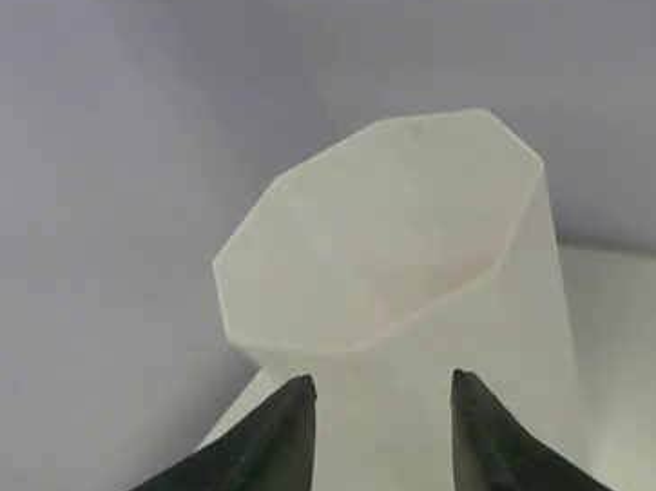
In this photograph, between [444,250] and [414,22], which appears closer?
[444,250]

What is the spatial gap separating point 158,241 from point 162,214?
2.9cm

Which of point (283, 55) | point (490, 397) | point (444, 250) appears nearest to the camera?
point (490, 397)

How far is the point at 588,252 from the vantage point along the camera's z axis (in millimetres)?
739

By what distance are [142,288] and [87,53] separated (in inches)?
9.19

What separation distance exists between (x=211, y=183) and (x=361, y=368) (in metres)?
0.469

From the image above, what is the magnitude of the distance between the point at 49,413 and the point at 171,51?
37.9 cm

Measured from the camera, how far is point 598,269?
2.348 feet

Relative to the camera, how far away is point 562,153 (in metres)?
0.688

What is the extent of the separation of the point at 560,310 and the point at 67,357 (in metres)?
0.491

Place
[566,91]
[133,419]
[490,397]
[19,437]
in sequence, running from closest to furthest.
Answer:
1. [490,397]
2. [566,91]
3. [19,437]
4. [133,419]

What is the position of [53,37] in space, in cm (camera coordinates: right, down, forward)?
(-24.3, -18.5, 68.2)

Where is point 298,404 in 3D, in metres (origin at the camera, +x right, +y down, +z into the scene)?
(-0.005, 0.029, 0.129)

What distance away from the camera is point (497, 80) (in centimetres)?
68.1

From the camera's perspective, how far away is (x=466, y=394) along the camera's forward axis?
129mm

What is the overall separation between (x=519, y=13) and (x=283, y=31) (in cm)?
31.1

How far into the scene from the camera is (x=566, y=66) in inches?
24.33

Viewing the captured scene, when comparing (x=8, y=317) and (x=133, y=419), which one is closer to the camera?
(x=8, y=317)

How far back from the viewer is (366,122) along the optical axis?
858 millimetres

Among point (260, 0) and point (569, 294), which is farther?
point (260, 0)

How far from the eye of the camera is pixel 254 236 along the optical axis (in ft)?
1.678

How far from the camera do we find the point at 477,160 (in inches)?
19.24

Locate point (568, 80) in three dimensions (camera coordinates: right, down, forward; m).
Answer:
(0.213, -0.146, 0.627)
